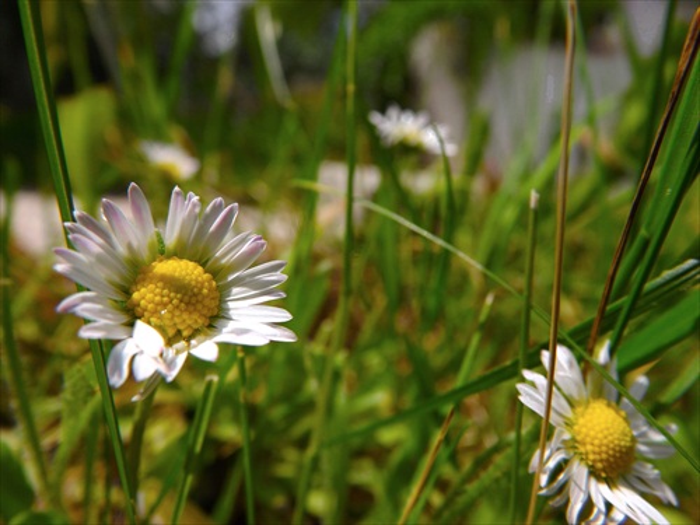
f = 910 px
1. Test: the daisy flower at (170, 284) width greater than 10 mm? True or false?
True
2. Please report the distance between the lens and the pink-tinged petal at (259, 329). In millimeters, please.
79 mm
